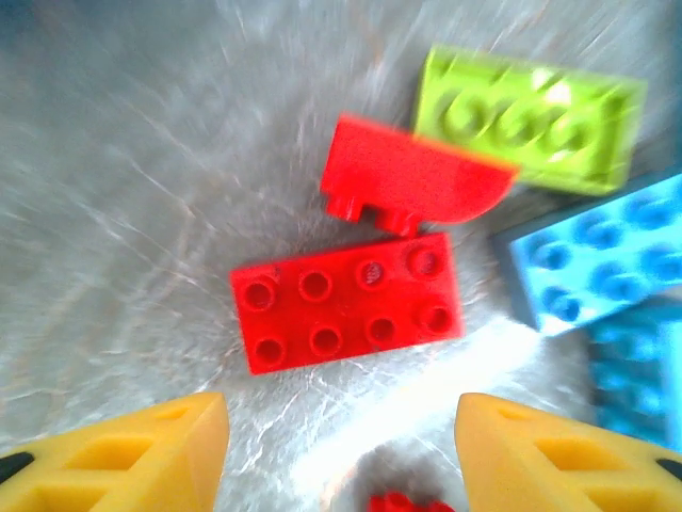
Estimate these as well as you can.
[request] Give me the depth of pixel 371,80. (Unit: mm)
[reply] 133 mm.
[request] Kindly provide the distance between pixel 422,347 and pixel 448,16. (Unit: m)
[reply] 0.107 m.
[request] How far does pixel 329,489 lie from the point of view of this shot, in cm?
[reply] 14.7 cm.
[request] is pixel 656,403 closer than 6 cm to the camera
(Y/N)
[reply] N.
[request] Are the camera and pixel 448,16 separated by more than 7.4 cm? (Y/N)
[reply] Y.
